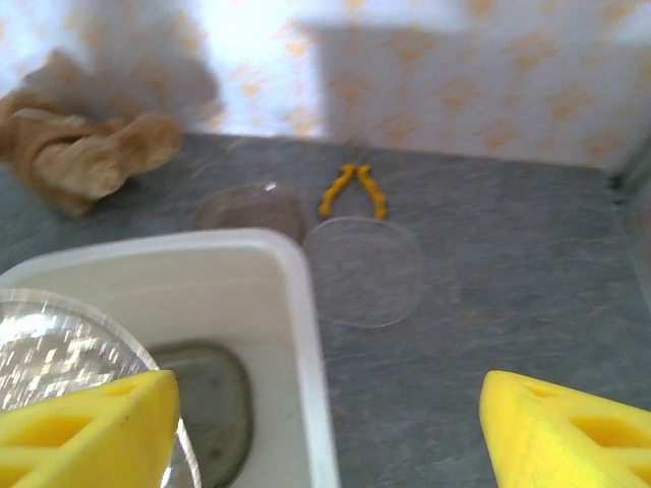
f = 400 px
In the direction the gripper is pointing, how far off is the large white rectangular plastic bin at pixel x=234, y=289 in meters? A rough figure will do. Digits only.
0.23
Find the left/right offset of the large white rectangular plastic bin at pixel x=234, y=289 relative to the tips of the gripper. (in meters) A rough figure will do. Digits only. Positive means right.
-0.08
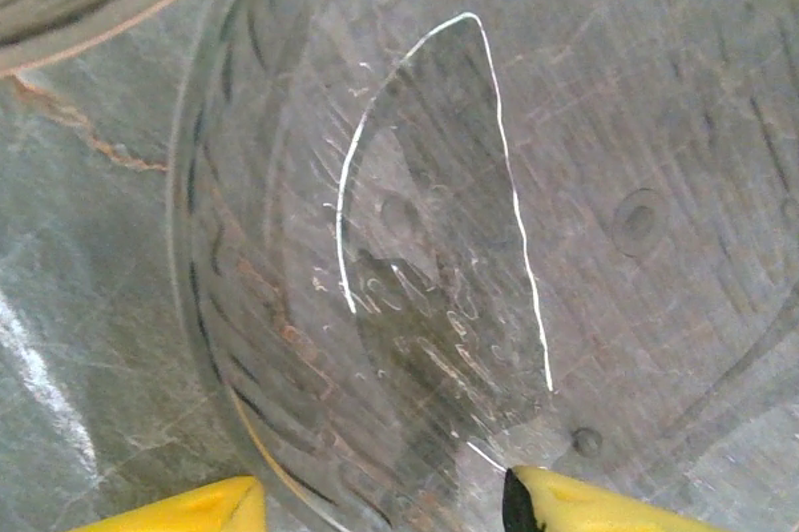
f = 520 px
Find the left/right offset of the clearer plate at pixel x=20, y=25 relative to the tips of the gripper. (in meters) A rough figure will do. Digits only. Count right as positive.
-0.05
